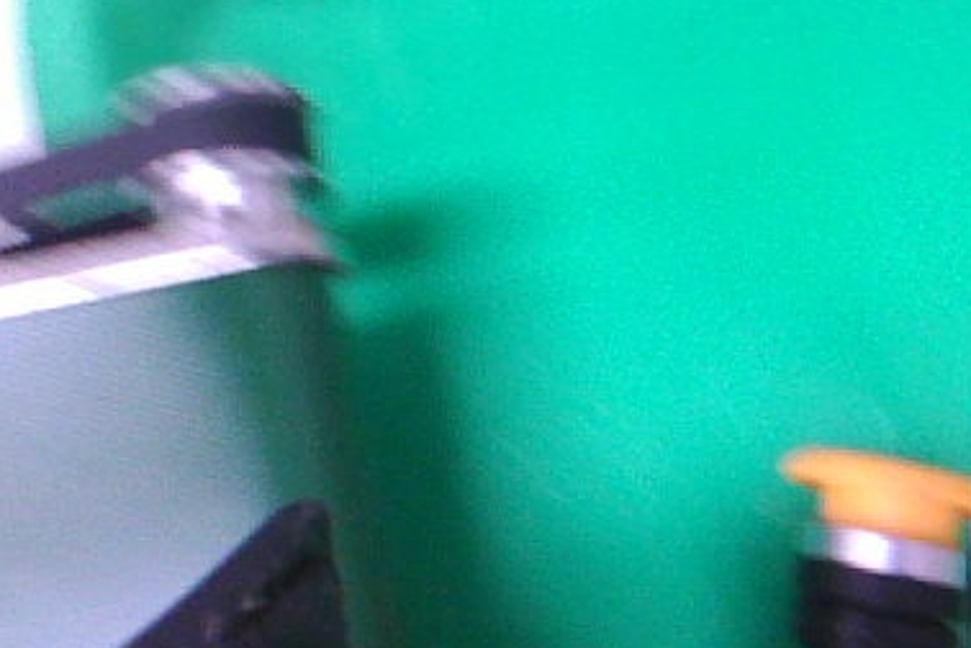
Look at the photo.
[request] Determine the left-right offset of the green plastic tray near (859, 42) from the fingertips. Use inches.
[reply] Just about 1.6 inches to the right.
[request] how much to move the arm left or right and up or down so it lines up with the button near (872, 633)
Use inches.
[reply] Needs 1.3 inches to the right and 2.3 inches down to point at the button near (872, 633).
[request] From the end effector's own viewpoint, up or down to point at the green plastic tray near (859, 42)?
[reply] Head up to aim at the green plastic tray near (859, 42).
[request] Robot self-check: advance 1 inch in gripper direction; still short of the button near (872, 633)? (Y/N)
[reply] Y.
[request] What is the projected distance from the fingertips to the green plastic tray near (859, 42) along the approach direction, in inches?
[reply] The green plastic tray near (859, 42): 6.6 inches.
